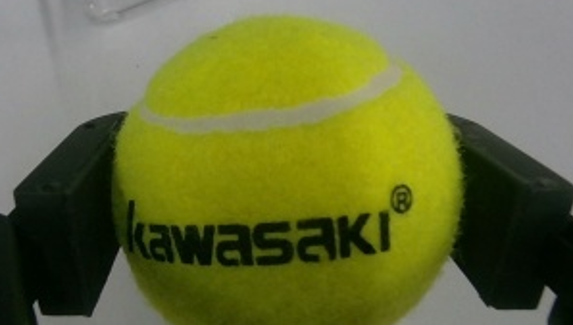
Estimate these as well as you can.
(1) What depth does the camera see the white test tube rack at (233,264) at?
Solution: There isn't a white test tube rack in this view.
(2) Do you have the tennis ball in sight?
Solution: Yes
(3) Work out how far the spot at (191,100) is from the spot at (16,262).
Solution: 1.5 in
